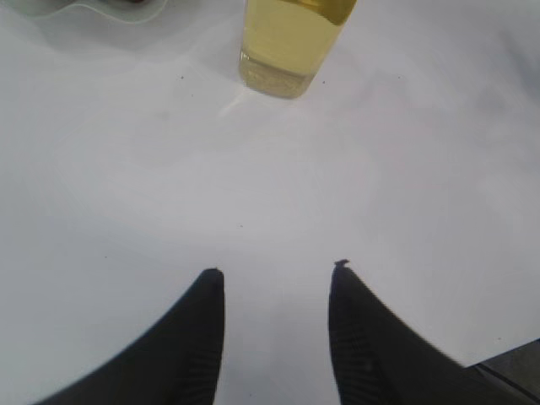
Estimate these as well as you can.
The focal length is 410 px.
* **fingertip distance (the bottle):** 18 centimeters
